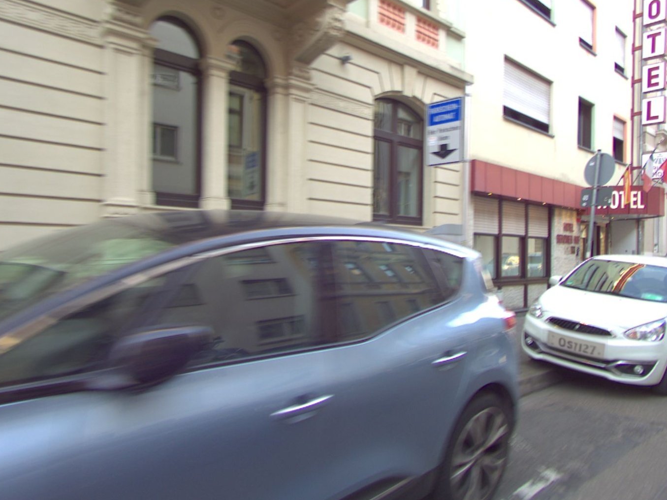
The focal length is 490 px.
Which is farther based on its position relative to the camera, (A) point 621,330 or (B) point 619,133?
(B) point 619,133

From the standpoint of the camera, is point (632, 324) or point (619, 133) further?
point (619, 133)

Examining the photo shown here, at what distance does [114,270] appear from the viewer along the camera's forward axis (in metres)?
1.46

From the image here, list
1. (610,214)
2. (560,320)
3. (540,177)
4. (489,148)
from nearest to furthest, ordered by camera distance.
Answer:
(560,320) < (489,148) < (540,177) < (610,214)

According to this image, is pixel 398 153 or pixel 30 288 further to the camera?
pixel 398 153

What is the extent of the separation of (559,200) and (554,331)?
6800 mm

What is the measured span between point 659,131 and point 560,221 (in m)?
8.26

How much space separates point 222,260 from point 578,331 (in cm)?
516

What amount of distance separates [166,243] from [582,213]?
1363 cm

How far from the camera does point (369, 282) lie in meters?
2.51

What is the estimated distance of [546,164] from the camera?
11.9 meters

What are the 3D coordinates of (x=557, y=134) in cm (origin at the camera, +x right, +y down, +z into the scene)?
(547, -274, 1228)

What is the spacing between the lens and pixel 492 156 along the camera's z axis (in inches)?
402

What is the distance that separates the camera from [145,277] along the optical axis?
5.25 ft

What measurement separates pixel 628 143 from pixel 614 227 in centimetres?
295

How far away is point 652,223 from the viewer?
673 inches

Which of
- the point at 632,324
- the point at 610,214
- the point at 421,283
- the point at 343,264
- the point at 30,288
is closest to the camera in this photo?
the point at 30,288

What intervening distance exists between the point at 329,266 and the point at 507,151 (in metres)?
9.62

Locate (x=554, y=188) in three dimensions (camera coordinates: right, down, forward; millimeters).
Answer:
(5101, -1362, 11578)

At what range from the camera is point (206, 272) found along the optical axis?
1.72 metres

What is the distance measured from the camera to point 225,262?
1.83m

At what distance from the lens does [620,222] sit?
1700 cm

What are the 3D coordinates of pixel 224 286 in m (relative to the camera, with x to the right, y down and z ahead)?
(-0.59, 0.19, 2.60)
